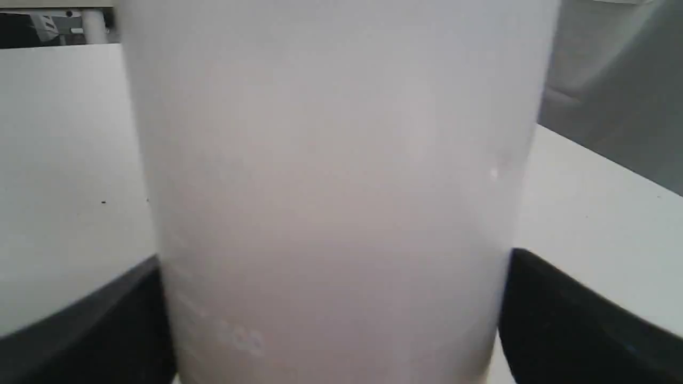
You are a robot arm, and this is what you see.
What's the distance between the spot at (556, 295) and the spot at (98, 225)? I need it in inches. ~8.8 inches.
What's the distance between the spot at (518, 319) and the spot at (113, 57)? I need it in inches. ~22.4 inches.
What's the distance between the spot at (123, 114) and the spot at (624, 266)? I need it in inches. ~14.3 inches.
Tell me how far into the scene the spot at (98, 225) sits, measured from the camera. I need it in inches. ~9.5 inches.
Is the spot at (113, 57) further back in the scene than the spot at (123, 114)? Yes.
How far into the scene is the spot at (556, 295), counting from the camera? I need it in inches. ~3.6 inches.
